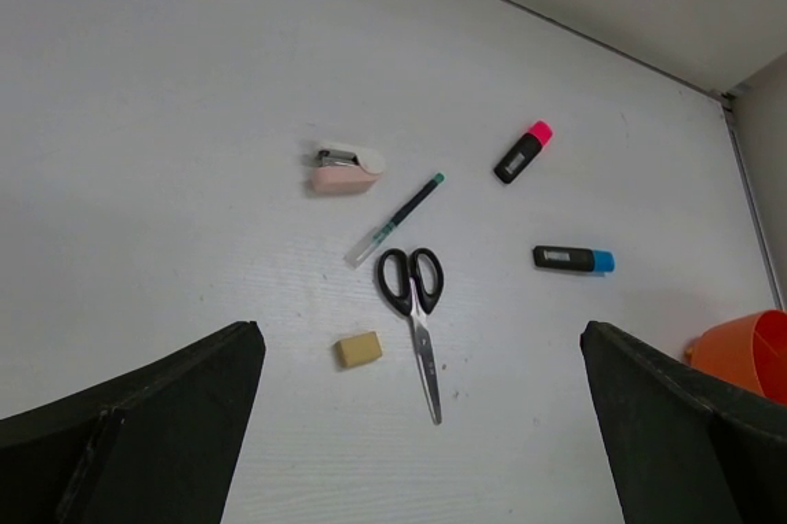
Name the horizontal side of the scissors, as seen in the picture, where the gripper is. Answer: Right.
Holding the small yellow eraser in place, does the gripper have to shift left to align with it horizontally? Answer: Yep.
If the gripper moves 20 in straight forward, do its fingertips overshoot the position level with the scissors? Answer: Yep.
